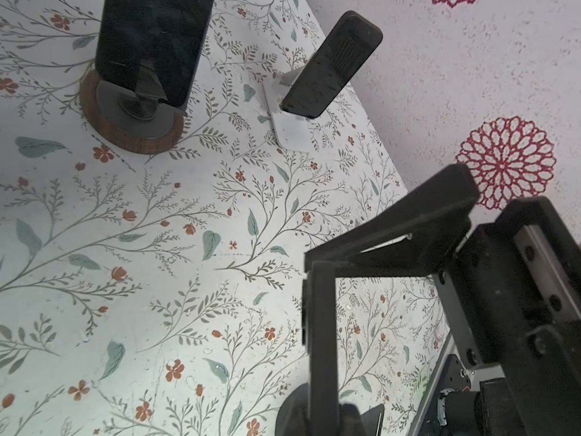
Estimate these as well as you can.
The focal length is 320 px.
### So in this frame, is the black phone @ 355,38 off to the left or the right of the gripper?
right

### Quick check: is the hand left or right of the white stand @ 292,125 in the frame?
right

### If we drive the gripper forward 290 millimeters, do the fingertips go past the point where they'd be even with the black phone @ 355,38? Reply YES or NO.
NO

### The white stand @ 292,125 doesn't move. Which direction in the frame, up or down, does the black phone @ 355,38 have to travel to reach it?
down

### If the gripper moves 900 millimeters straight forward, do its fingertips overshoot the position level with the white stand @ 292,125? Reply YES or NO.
YES

